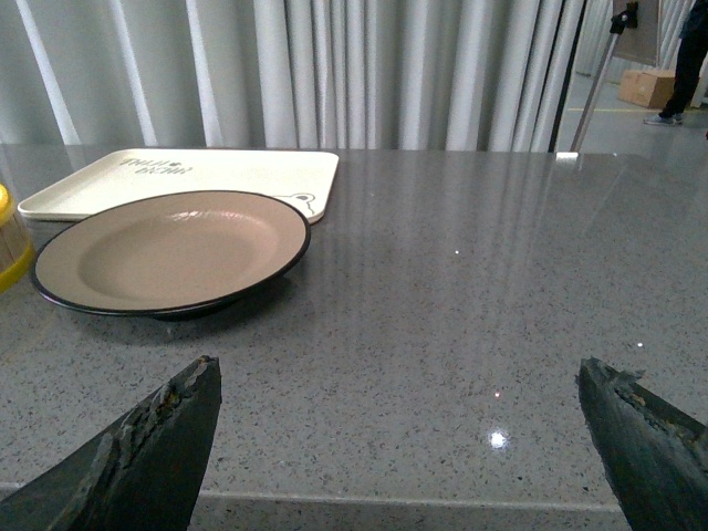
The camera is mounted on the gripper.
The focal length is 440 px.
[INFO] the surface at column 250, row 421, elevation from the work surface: 0.0 in
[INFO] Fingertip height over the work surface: 5.9 in
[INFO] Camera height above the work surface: 8.6 in
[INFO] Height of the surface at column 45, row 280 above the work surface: 1.9 in
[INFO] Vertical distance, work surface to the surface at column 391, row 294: 0.0 in
